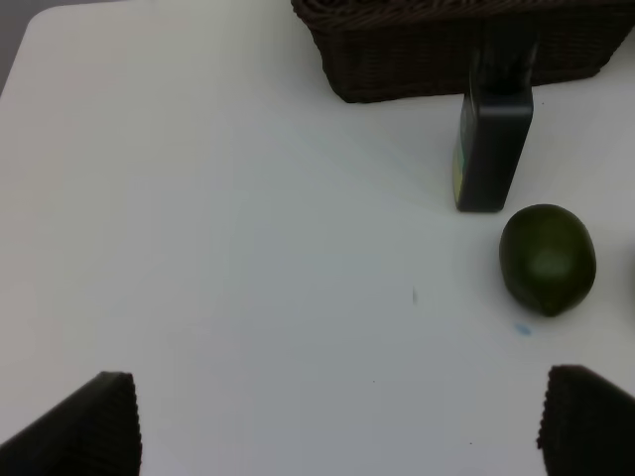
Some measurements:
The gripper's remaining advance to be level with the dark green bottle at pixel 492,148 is 27.8 centimeters.
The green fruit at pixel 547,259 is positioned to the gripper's right.
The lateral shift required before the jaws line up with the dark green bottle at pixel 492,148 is 10.7 centimeters right.
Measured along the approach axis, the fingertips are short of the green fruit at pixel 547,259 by 23.2 centimeters.
